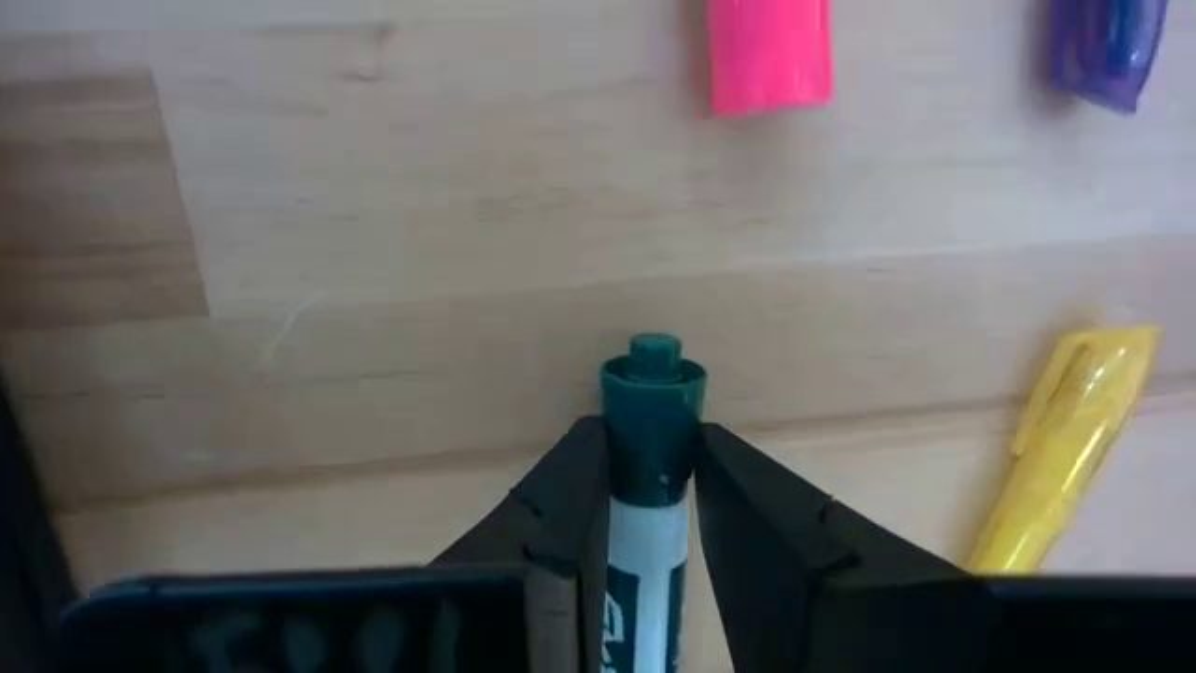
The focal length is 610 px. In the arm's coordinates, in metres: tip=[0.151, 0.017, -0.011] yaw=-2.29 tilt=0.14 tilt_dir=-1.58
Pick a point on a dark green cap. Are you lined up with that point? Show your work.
Dark green cap: pixel (651, 384)
Going straight down, the gripper lands at: (659, 447)
Offset right in the image ≈ -0.004 m
Offset up in the image ≈ 0.017 m
Image right, in the arm's axes = (cos(yaw), sin(yaw)) = (cos(-2.29), sin(-2.29)) = (-0.659, -0.752)
Image up, in the arm's axes = (-sin(yaw), cos(yaw)) = (0.752, -0.659)
Move = offset right × image right + offset up × image up = -0.004 × (-0.659, -0.752) + 0.017 × (0.752, -0.659) = (0.015, -0.008) m
Goal = tip + move = (0.151, 0.017) + (0.015, -0.008) = (0.166, 0.009) m
Distance to move = √(0.015² + (-0.008)²) = 0.017 m
Lined up (within 0.02 m)? 0.017 < 0.02, so yes
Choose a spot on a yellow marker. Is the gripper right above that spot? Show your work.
Yellow marker: pixel (1056, 440)
Going straight down, the gripper lands at: (659, 447)
Offset right in the image ≈ 0.068 m
Offset up in the image ≈ 0.003 m
Image right, in the arm's axes = (cos(yaw), sin(yaw)) = (cos(-2.29), sin(-2.29)) = (-0.659, -0.752)
Image up, in the arm's axes = (-sin(yaw), cos(yaw)) = (0.752, -0.659)
Move = offset right × image right + offset up × image up = 0.068 × (-0.659, -0.752) + 0.003 × (0.752, -0.659) = (-0.043, -0.053) m
Goal = tip + move = (0.151, 0.017) + (-0.043, -0.053) = (0.108, -0.036) m
Distance to move = √((-0.043)² + (-0.053)²) = 0.068 m
Lined up (within 0.02 m)? 0.068 ≥ 0.02, so no
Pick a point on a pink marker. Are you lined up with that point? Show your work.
Pink marker: pixel (767, 53)
Going straight down, the gripper lands at: (659, 447)
Offset right in the image ≈ 0.011 m
Offset up in the image ≈ 0.063 m
Image right, in the arm's axes = (cos(yaw), sin(yaw)) = (cos(-2.29), sin(-2.29)) = (-0.659, -0.752)
Image up, in the arm's axes = (-sin(yaw), cos(yaw)) = (0.752, -0.659)
Move = offset right × image right + offset up × image up = 0.011 × (-0.659, -0.752) + 0.063 × (0.752, -0.659) = (0.040, -0.050) m
Goal = tip + move = (0.151, 0.017) + (0.040, -0.050) = (0.191, -0.033) m
Distance to move = √(0.040² + (-0.050)²) = 0.064 m
Lined up (within 0.02 m)? 0.064 ≥ 0.02, so no
